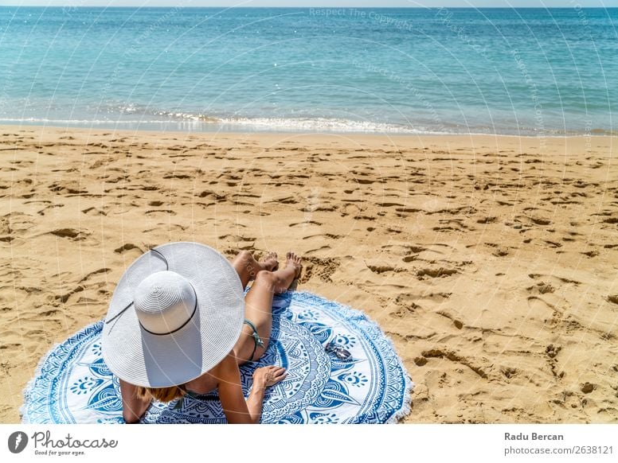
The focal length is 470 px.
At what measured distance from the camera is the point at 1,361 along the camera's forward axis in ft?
10.7

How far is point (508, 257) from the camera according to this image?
4.68m

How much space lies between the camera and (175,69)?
660 inches

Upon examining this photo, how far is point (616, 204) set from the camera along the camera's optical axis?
5.86 m

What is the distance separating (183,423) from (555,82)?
1536cm

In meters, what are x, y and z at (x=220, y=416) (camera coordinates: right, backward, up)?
(-0.52, -2.78, -1.10)

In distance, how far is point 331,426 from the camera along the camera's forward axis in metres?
2.65

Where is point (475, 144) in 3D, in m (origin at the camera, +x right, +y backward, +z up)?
(3.24, -9.12, 1.70)

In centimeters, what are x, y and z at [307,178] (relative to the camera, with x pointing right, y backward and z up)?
(-3, -663, 75)

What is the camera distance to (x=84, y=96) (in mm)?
13014

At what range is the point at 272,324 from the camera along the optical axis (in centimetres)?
355

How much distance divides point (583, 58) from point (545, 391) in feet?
67.2

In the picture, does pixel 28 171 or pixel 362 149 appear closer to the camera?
pixel 28 171

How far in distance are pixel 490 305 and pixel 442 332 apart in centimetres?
62

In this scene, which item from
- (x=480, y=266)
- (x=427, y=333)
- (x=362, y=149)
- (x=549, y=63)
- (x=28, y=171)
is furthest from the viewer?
(x=549, y=63)

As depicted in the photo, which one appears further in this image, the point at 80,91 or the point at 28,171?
the point at 80,91

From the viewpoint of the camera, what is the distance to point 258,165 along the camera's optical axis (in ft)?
23.5

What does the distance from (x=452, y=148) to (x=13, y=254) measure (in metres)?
7.01

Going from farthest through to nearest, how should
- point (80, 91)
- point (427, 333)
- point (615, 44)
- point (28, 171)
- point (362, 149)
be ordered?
point (615, 44), point (80, 91), point (362, 149), point (28, 171), point (427, 333)

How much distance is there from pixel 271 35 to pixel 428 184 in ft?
93.6

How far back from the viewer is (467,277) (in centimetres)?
433

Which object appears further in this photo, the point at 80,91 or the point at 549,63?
the point at 549,63

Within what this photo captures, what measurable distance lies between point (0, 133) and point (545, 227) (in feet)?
30.7
